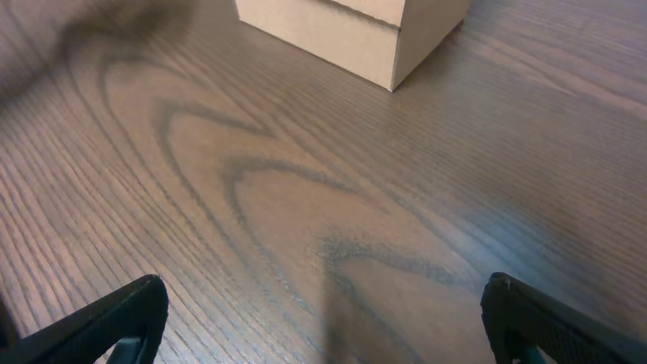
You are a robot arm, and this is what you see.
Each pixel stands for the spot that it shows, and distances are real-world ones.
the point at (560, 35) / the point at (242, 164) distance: 12.3 inches
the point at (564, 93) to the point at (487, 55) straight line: 2.8 inches
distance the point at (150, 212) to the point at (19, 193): 4.4 inches
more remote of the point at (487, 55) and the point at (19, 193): The point at (487, 55)
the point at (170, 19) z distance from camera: 14.2 inches
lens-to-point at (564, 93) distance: 10.4 inches
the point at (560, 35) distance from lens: 11.9 inches
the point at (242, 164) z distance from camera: 9.7 inches
